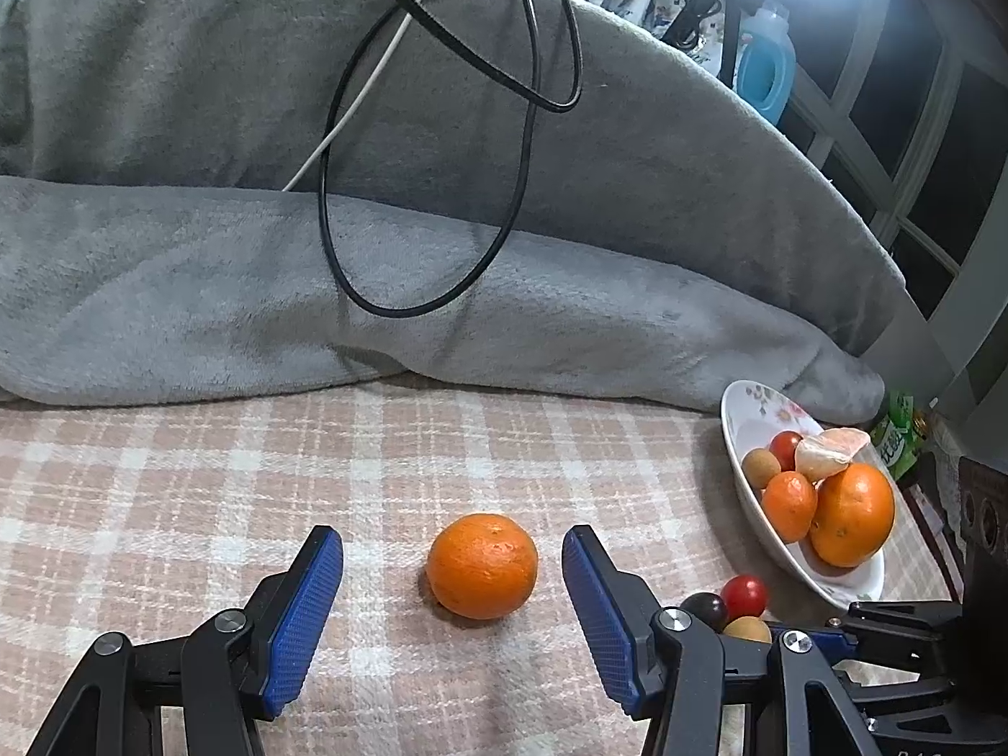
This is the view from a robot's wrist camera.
Tell me how wide the small orange at (x=483, y=562) is. A rough figure will do. Say it as you would aloud.
three centimetres
Which object lies further away from the lens, the small orange at (x=483, y=562) or the grey blanket at (x=567, y=309)?
the grey blanket
